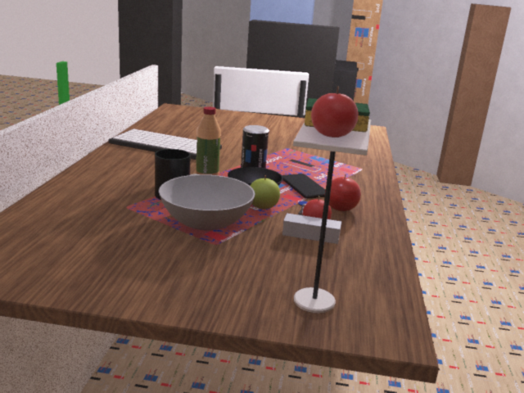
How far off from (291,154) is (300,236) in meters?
0.554

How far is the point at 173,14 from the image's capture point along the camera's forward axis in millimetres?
2854

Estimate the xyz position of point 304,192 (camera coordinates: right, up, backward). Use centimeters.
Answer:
(10.3, 0.9, -132.9)

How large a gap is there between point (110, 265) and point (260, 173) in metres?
0.526

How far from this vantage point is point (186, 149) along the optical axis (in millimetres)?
1550

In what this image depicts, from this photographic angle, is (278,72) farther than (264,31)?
No

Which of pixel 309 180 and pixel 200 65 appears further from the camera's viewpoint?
pixel 200 65

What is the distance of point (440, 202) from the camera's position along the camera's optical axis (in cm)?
345.7

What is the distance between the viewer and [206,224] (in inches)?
42.31

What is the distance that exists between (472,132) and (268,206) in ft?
9.271

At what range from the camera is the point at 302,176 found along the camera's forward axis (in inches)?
56.52

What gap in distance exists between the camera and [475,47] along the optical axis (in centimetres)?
345.6

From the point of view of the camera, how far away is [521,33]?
3335 mm

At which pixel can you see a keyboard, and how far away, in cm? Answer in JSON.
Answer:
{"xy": [154, 142], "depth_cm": 159.2}

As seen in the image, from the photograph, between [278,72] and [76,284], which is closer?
[76,284]

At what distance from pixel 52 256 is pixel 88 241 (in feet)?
0.256

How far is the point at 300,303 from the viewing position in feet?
2.895

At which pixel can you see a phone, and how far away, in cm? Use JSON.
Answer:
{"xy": [304, 186], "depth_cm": 137.0}

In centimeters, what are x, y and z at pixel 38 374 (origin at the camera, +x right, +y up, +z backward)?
(-58.2, -46.3, -144.1)
